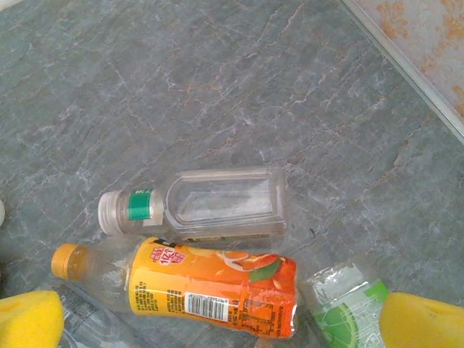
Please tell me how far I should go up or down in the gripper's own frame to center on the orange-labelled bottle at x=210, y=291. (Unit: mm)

down 99 mm

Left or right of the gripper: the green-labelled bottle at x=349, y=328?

right

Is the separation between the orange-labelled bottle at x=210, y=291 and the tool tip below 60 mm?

no

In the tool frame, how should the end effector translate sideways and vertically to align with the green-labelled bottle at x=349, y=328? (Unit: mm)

right 87 mm / down 110 mm

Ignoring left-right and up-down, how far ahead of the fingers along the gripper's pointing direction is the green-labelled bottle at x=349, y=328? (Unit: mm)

84 mm

